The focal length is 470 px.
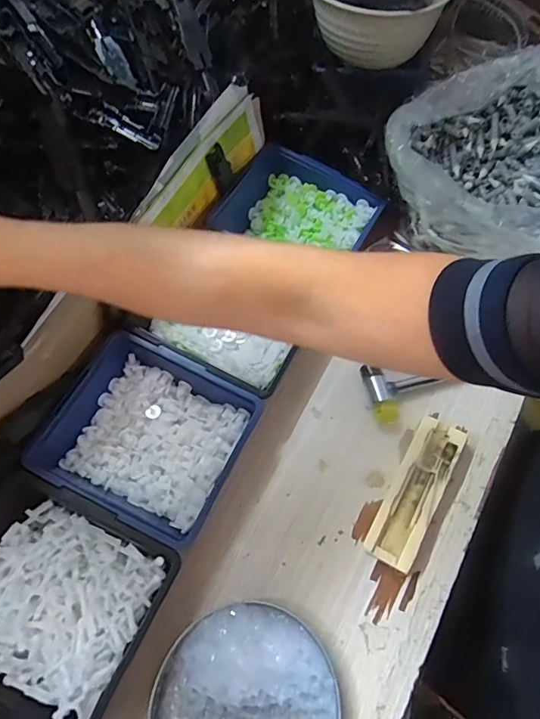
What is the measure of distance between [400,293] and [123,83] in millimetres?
381

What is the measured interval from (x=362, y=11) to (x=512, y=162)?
0.800ft

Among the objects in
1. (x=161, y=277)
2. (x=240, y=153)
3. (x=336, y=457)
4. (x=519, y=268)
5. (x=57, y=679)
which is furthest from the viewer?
(x=240, y=153)

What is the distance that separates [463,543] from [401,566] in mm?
67

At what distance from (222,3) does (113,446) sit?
1.713 ft

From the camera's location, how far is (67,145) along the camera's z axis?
0.406 metres

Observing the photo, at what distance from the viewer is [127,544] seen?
422 mm

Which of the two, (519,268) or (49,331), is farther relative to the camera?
(49,331)

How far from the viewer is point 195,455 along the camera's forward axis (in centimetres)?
46.0

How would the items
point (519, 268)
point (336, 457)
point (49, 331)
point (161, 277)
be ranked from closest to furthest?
point (519, 268) < point (161, 277) < point (49, 331) < point (336, 457)

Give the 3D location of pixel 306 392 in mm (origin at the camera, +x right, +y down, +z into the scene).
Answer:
(42, 36, 517)

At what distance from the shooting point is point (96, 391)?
474 millimetres

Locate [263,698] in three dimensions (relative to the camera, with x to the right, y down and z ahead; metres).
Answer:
(-0.004, 0.268, 0.387)

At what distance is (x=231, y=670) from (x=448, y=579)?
0.196m

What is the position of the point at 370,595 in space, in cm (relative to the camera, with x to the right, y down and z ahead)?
(8.9, 20.6, 41.5)

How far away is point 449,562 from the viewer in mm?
417

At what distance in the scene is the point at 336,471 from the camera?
0.467 m

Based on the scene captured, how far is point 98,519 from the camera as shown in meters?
0.412

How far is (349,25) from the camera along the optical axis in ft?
1.604

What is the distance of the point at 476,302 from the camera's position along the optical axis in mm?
231

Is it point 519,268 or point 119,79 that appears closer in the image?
point 519,268

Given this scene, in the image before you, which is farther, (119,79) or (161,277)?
(119,79)

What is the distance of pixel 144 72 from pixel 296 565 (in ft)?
1.613
